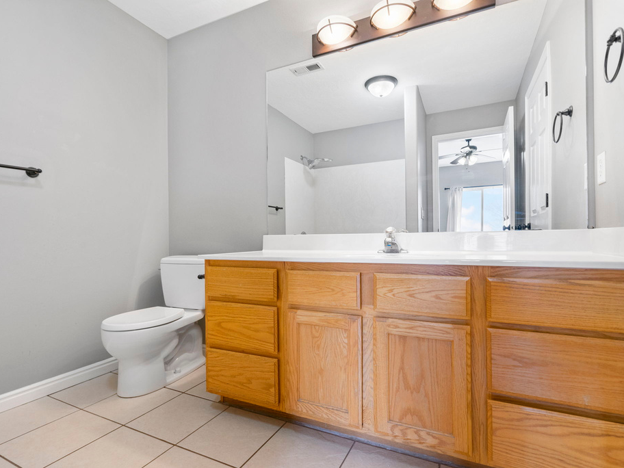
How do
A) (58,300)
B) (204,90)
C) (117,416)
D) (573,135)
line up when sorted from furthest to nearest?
(204,90), (58,300), (117,416), (573,135)

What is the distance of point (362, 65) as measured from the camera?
5.71 feet

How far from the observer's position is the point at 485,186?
147 cm

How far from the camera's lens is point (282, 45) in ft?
6.60

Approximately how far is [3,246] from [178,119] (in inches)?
54.4

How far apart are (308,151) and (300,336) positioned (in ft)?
3.71

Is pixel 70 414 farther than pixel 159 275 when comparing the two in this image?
No

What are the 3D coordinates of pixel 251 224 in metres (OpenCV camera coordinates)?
(-0.42, -0.06, 2.16)

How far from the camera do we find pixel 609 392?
0.86 metres

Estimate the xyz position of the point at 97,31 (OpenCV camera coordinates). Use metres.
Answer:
(-1.40, -1.33, 2.08)

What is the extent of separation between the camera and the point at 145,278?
2355mm

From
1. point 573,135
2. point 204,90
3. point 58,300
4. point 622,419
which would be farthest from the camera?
point 204,90

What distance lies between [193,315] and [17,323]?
864 millimetres

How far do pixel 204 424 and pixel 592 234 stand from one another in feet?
6.27

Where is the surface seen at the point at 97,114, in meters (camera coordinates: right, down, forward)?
(-1.40, -0.78, 2.08)

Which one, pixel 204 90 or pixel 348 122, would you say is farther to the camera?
pixel 204 90

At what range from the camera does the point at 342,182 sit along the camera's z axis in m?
1.82

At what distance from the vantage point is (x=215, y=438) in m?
1.37

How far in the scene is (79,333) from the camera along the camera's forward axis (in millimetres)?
1973

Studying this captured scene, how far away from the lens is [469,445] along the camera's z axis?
1.04m

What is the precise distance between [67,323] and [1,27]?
1642mm

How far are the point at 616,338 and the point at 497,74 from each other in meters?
1.24

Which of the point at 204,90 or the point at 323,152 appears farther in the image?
the point at 204,90
